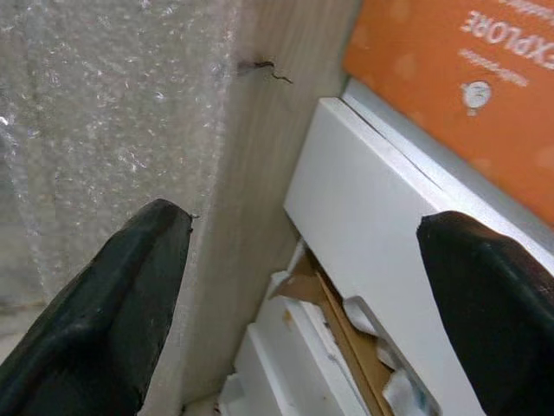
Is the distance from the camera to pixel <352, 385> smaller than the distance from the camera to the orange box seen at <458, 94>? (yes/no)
no
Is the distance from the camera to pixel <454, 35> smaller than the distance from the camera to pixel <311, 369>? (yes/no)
yes
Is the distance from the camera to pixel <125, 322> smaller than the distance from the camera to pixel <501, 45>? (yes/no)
yes
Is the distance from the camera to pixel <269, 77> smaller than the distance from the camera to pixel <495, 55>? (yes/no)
no
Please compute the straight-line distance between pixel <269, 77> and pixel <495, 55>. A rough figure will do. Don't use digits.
one hundred sixty-nine millimetres
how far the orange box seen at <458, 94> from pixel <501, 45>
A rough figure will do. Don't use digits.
thirty-eight millimetres
